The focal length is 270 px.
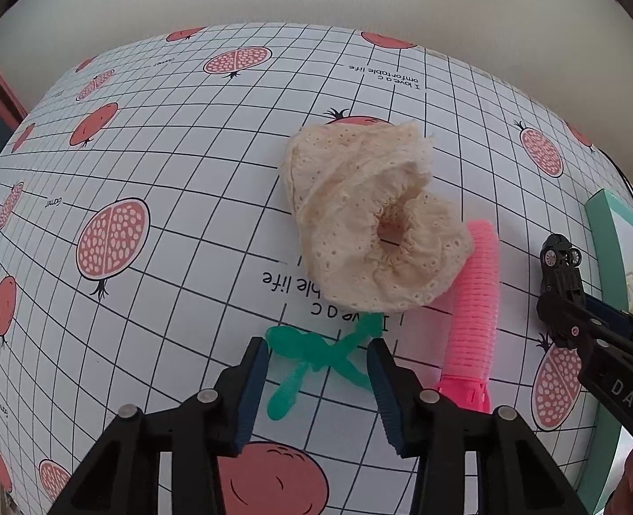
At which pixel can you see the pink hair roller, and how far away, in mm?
[472,313], 107 mm

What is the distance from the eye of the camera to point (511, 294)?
0.14 meters

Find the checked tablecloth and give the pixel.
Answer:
(175, 184)

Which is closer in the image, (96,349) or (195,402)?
(195,402)

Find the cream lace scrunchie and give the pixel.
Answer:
[370,224]

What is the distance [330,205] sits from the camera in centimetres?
10.8

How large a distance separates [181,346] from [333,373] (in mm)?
79

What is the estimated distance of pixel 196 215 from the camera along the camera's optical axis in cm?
15.1

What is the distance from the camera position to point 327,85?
0.20 m

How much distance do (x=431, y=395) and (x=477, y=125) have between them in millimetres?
225

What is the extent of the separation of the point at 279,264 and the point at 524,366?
15.8 centimetres

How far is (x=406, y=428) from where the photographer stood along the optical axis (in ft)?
0.21

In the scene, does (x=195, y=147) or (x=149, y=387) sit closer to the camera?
(x=149, y=387)

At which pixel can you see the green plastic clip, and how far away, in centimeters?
[312,361], 12.3 centimeters

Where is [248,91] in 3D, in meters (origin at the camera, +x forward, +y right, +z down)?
(0.196, -0.057, -0.141)

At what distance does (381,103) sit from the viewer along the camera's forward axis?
19.1 centimetres

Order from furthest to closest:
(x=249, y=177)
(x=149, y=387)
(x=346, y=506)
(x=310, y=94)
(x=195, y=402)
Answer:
1. (x=310, y=94)
2. (x=249, y=177)
3. (x=149, y=387)
4. (x=346, y=506)
5. (x=195, y=402)

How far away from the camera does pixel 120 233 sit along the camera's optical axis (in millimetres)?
148

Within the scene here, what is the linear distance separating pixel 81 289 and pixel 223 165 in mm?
131

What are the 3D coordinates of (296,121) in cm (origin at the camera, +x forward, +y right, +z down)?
(18.0, -1.4, -9.8)

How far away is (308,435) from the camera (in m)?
0.11
